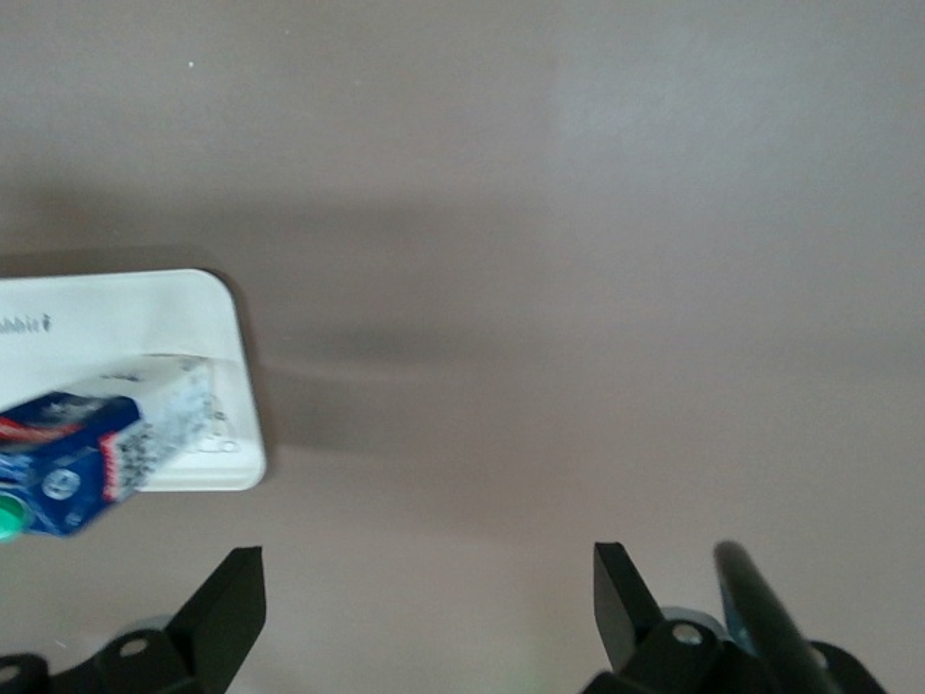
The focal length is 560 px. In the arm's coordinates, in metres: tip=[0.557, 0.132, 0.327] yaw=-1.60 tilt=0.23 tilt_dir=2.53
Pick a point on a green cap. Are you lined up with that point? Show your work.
Green cap: at (15, 512)
Spot straight below the gripper: (499, 302)
Error right in the image ≈ -0.274 m
Error up in the image ≈ -0.084 m
Image right, in the arm's axes = (cos(yaw), sin(yaw)) = (cos(-1.60), sin(-1.60)) = (-0.029, -1.000)
Image up, in the arm's axes = (-sin(yaw), cos(yaw)) = (1.000, -0.029)
Move = error right × image right + error up × image up = -0.274 × (-0.029, -1.000) + (-0.084) × (1.000, -0.029) = (-0.076, 0.276) m
Target = tip + move = (0.557, 0.132) + (-0.076, 0.276) = (0.481, 0.408) m
Length of the move = √((-0.076)² + 0.276²) = 0.286 m
Lined up (within 0.02 m)? 0.286 ≥ 0.02, so no
